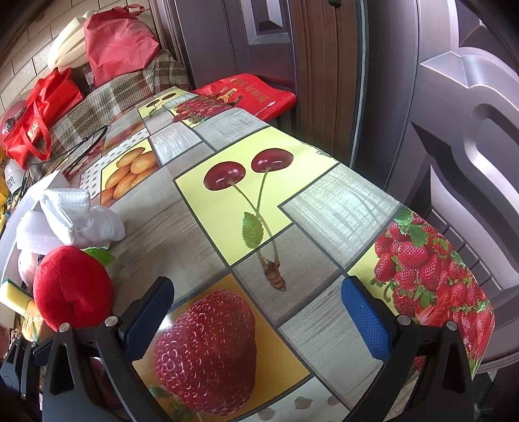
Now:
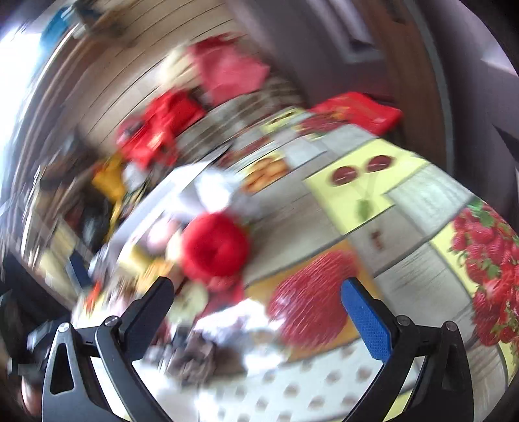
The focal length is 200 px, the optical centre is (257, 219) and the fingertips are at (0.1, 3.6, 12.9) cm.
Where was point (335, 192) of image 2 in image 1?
[214, 199]
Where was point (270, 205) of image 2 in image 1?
[134, 217]
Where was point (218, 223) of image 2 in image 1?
[66, 265]
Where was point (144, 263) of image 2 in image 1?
[24, 300]
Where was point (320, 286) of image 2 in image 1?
[211, 339]
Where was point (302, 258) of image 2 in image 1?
[179, 300]
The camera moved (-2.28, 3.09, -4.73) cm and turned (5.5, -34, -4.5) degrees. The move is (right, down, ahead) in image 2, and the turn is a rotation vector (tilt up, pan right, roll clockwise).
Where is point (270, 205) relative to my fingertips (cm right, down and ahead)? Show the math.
In image 1: (134, 217)
Lens distortion: large, but it has little effect on this depth
Corrected for the turn = (134, 217) rotated by (-5.5, 34, 4.5) degrees = (265, 232)
Shift in y = 232 - 205 = 27 px
Pixels from centre = 232 - 219 = 13 px
Depth = (focal length * move down - pixels from centre * move ahead) / shift = (200 * 3.09 - 13 * (-4.73)) / 27 = (618 - (-61.49)) / 27 = 679.49 / 27 = 25.2 cm
Right of the camera = (x - centre x) * depth / focal length = (270 - 257) * 25.2 / 200 = 1.6 cm
Down from the camera = (y - centre y) * depth / focal length = (205 - 219) * 25.2 / 200 = -1.8 cm
From the fingertips = (right, down, depth) - fingertips = (1.6, -1.8, 25.2) - (0.1, 3.6, 12.9) = (1.5, -5.4, 12.3) cm
Between the fingers? no
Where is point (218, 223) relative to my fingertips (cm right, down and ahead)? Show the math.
In image 1: (66, 265)
Lens distortion: too large to triangulate
Depth: about 17.0 cm
Right of the camera = (x - centre x) * depth / focal length = (218 - 257) * 17.0 / 200 = -3.3 cm
Down from the camera = (y - centre y) * depth / focal length = (223 - 219) * 17.0 / 200 = 0.3 cm
From the fingertips = (right, down, depth) - fingertips = (-3.3, 0.3, 17.0) - (0.1, 3.6, 12.9) = (-3.4, -3.3, 4.1) cm
Between the fingers? no
